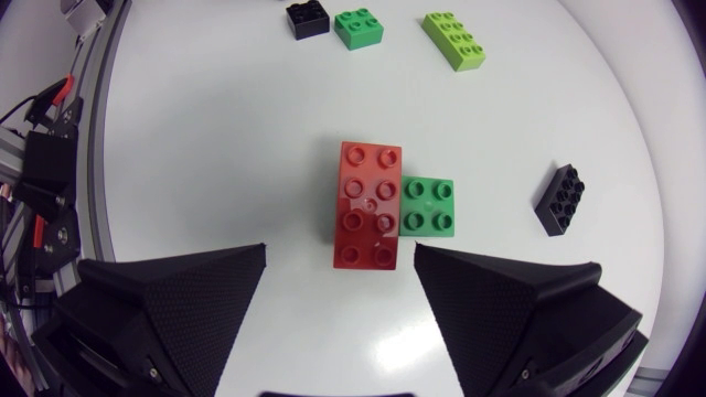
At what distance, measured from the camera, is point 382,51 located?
19.4 centimetres

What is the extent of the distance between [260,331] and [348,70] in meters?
0.203

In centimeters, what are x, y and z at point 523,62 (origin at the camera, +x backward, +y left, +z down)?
(-21.0, -20.9, -14.3)

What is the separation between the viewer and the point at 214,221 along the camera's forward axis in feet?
0.506

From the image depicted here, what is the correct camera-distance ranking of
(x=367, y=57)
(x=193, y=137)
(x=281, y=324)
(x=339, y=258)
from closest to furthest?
(x=339, y=258) → (x=281, y=324) → (x=193, y=137) → (x=367, y=57)

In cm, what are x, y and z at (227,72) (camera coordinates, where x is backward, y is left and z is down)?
(-18.3, 9.9, -9.7)

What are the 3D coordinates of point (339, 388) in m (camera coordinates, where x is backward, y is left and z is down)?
(-0.132, 0.003, 0.140)

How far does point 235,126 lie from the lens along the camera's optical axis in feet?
0.561

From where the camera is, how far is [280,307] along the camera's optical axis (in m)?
0.144

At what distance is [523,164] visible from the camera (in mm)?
177

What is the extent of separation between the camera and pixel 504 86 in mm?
196

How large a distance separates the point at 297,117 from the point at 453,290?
0.150 metres

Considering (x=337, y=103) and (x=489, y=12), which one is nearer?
(x=337, y=103)

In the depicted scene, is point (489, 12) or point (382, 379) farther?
point (489, 12)

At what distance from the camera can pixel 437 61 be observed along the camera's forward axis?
0.196m

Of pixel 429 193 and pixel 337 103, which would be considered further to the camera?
pixel 337 103

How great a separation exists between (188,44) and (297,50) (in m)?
0.124

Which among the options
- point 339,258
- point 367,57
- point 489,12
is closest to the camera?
point 339,258

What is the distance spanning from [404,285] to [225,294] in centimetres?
11.7

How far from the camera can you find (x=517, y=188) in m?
0.172

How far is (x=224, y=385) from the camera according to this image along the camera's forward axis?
0.125 metres

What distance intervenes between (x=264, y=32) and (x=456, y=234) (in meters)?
0.237

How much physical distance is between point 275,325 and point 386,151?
128 mm
